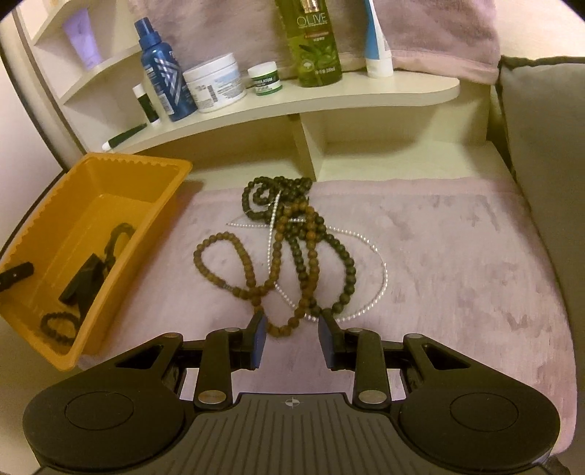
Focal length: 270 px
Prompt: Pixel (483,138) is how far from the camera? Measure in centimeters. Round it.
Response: 28 cm, roughly.

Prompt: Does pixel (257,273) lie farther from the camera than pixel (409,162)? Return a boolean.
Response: False

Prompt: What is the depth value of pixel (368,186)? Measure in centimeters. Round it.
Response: I'd say 27 cm.

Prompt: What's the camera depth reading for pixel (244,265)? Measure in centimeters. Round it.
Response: Estimated at 25 cm.

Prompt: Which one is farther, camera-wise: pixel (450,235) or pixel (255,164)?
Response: It's pixel (255,164).

